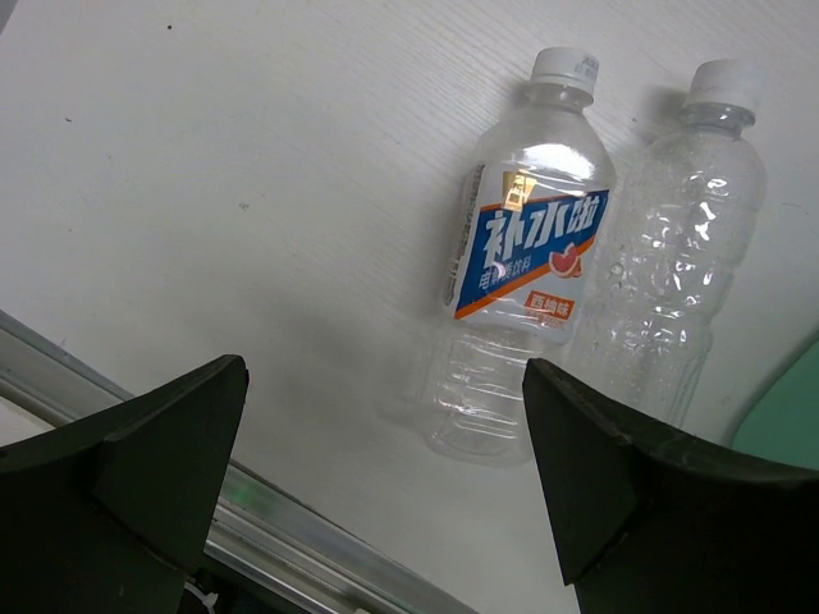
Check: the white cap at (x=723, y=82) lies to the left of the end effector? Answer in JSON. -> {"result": false}
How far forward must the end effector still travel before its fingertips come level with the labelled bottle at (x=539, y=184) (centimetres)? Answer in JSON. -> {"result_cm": 9.4}
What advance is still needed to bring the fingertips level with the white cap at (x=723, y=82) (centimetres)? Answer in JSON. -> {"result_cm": 14.0}
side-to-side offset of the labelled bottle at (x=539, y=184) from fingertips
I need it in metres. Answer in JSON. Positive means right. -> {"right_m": 0.064}
